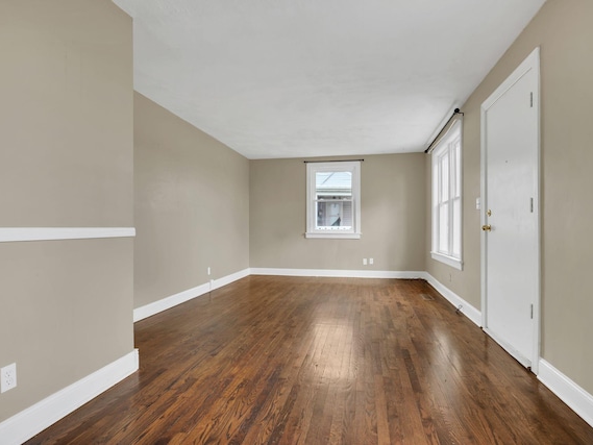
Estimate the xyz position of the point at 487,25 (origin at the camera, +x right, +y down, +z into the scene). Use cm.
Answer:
(138, -142, 237)

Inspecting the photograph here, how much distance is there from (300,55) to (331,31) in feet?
1.36

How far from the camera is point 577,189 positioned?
1814 millimetres

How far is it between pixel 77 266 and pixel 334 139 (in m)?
4.31

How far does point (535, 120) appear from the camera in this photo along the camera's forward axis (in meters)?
2.25

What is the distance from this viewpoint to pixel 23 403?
1.59m

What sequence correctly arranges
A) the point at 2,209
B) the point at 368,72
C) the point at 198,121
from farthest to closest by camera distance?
the point at 198,121 → the point at 368,72 → the point at 2,209

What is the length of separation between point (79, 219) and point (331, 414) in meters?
1.81

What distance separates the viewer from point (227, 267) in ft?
19.4

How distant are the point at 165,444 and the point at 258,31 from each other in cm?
264

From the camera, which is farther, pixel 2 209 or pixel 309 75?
pixel 309 75

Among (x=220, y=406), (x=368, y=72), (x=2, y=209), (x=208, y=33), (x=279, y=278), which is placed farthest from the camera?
(x=279, y=278)

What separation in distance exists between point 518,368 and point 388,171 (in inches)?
185

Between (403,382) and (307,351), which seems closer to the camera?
(403,382)

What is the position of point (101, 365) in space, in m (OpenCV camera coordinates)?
(-1.22, 0.90, 2.06)

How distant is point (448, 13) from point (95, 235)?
272 centimetres

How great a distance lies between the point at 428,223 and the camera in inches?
240

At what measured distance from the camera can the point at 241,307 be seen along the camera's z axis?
414 centimetres

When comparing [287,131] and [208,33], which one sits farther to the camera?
[287,131]

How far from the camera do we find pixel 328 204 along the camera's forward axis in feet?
22.5

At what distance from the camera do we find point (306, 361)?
2.50m

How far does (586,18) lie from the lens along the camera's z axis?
69.1 inches

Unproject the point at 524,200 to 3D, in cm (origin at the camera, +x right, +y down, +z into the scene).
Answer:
(166, -16, 239)
